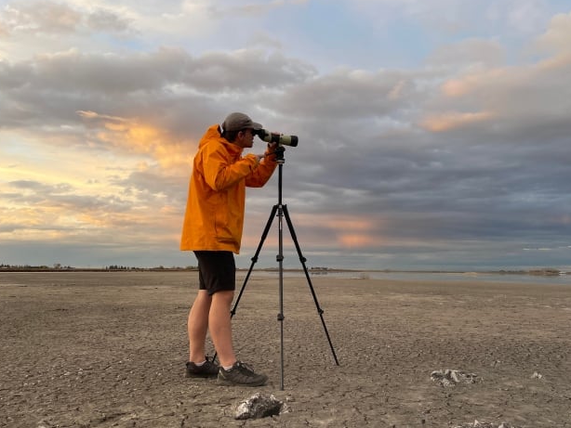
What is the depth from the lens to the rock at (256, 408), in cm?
333.6
